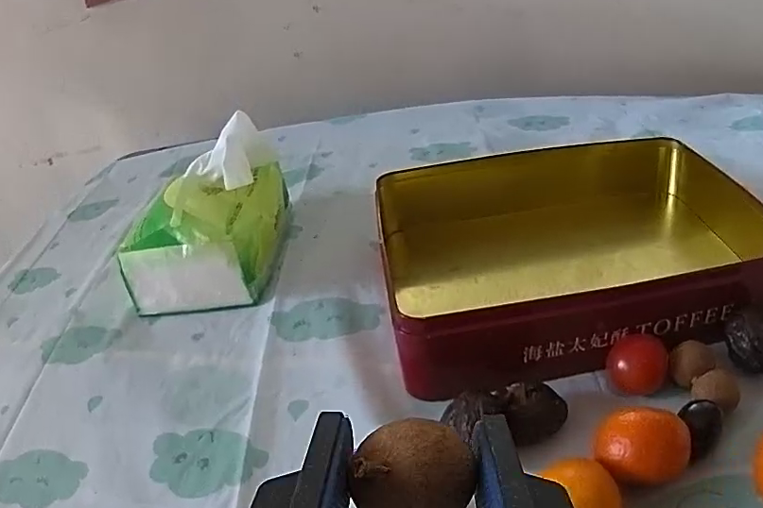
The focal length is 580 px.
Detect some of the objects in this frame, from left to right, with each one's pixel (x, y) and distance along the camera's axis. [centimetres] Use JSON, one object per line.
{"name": "green tissue box", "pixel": [200, 245], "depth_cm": 35.6}
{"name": "black oval fruit", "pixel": [533, 413], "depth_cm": 25.2}
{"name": "red tomato", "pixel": [637, 364], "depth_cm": 26.1}
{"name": "black oval fruit", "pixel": [702, 418], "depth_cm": 22.7}

